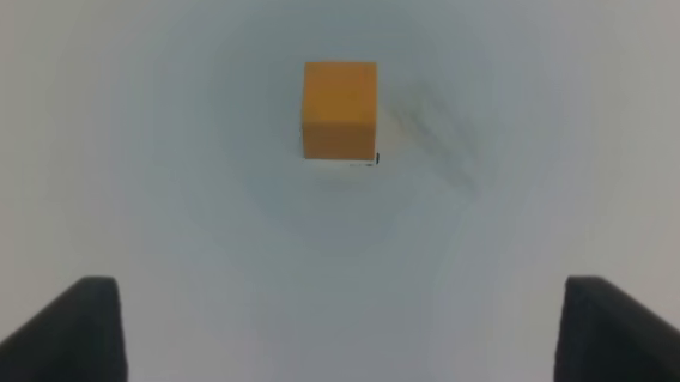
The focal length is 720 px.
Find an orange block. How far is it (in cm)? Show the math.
Location: (340, 108)
Opposite edges: (302, 113), (376, 113)
Span in pixels = 376 - 302 = 74 px
True span ~ 3.9 cm
Depth = focal length * true span / span in pixels = 720 * 3.9 / 74 = 37.9 cm
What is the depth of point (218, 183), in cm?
42.6
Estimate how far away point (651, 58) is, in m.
0.45
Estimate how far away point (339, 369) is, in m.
0.37
